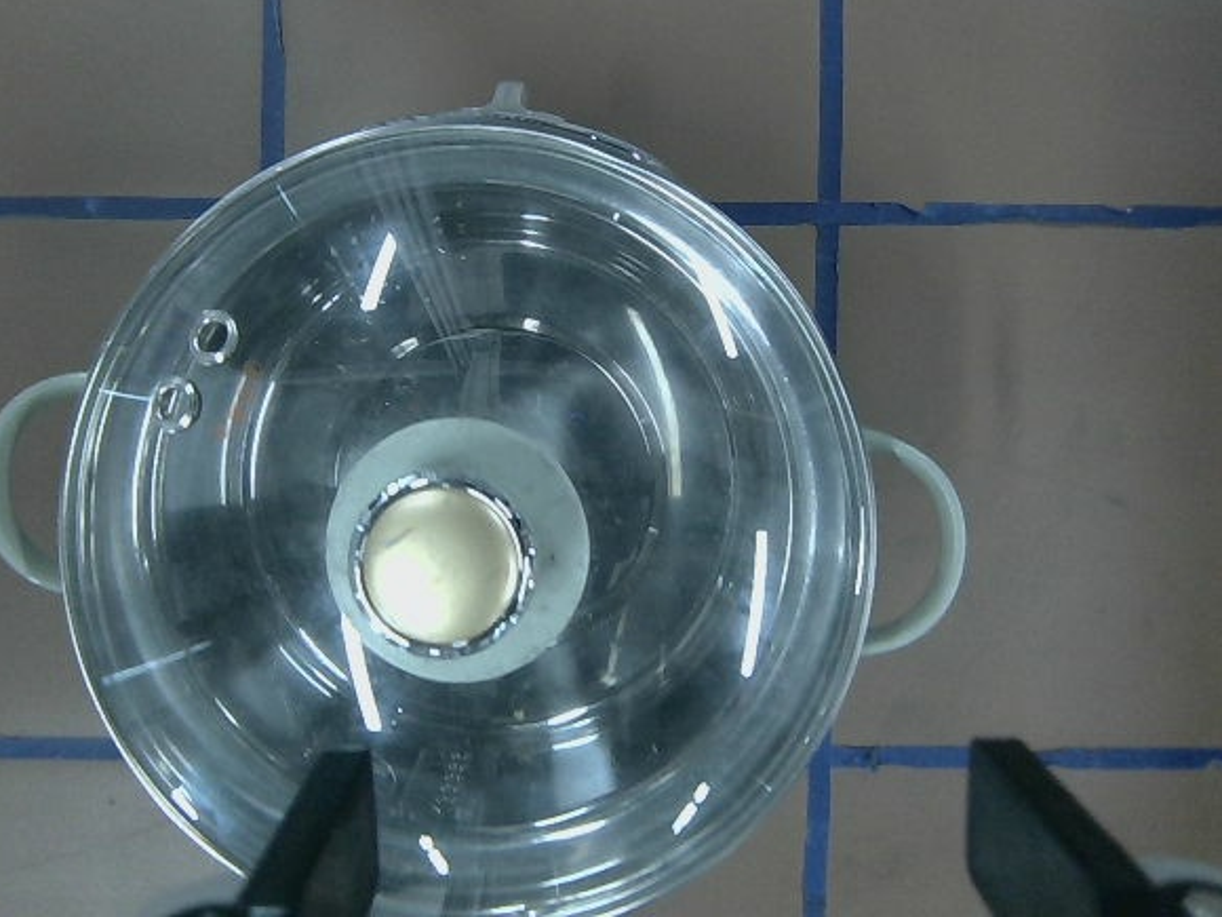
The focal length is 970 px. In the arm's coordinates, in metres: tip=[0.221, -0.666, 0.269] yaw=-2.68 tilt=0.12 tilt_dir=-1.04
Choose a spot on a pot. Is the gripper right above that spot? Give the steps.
Pot: at (468, 475)
Going straight down, the gripper lands at: (628, 558)
Gap right in the image: about -0.042 m
Gap up in the image: about 0.046 m
Image right, in the arm's axes = (cos(yaw), sin(yaw)) = (cos(-2.68), sin(-2.68)) = (-0.895, -0.445)
Image up, in the arm's axes = (-sin(yaw), cos(yaw)) = (0.445, -0.895)
Move = gap right * image right + gap up * image up = -0.042 * (-0.895, -0.445) + 0.046 * (0.445, -0.895) = (0.058, -0.022) m
New position = tip + move = (0.221, -0.666) + (0.058, -0.022) = (0.279, -0.688) m
Distance to move = sqrt(0.058^2 + (-0.022)^2) = 0.062 m
Lined up (within 0.02 m)? 0.062 >= 0.02, so no
